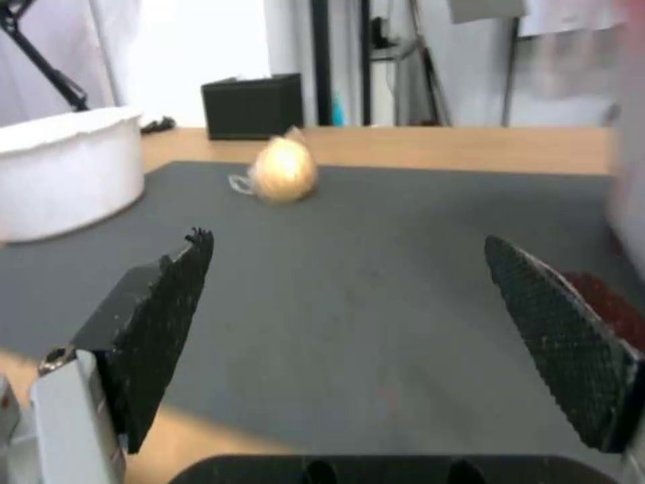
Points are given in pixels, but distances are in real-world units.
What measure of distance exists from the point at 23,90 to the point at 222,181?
1.038m

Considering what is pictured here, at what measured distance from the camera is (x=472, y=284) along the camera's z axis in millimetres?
280

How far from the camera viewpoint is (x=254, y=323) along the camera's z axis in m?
0.265

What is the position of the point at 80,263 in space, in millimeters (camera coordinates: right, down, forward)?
(-265, 23, 359)

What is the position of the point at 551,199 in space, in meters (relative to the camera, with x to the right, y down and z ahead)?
(0.274, -0.032, 0.387)

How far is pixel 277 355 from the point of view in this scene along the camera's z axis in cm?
23.6

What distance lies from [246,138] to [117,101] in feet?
1.793

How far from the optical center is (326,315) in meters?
0.265

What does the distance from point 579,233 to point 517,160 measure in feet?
0.657

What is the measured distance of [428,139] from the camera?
2.099ft

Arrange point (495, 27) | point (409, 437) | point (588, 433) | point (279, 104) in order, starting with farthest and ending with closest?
point (495, 27)
point (279, 104)
point (409, 437)
point (588, 433)

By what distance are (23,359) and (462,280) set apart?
357mm

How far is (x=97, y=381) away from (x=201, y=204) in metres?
0.420

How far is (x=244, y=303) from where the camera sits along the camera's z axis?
0.286m

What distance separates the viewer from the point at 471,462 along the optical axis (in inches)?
2.02

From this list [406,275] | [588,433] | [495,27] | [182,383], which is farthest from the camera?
[495,27]

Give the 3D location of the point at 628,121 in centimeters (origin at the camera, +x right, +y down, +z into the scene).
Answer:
(20.1, -5.6, 21.3)

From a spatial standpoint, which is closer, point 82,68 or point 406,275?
point 406,275

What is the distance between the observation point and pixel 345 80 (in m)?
1.383

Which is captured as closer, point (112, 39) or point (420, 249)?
point (420, 249)

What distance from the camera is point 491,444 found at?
0.175 meters

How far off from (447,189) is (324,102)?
57.1 cm

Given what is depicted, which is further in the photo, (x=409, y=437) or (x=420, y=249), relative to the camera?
(x=420, y=249)
